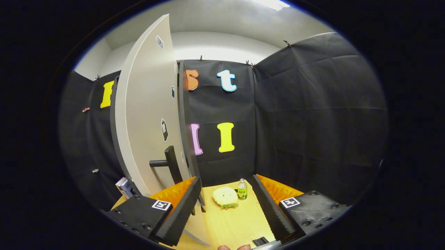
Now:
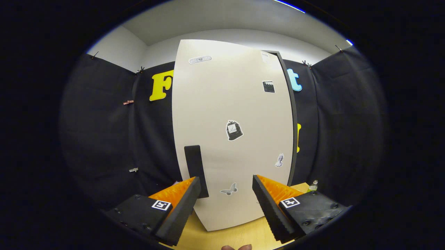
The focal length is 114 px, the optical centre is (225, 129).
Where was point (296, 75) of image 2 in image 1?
[232, 76]
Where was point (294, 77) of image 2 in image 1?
[229, 78]
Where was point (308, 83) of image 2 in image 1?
[246, 83]
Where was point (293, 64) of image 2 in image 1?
[233, 65]
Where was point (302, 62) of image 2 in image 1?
[245, 62]
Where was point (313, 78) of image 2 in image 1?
[253, 78]
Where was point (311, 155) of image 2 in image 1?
[249, 152]
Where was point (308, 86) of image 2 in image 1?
[246, 85]
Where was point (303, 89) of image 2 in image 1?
[238, 89]
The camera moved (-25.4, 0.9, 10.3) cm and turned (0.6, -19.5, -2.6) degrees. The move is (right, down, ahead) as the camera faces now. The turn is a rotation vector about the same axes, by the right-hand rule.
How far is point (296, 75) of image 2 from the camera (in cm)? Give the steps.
Match in image 1: (232, 76)
Lens distortion: too large to triangulate
Depth by eye ≈ 81.9 cm
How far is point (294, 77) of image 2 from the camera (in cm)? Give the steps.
Match in image 1: (229, 78)
Lens distortion: too large to triangulate
Depth by eye ≈ 82.0 cm
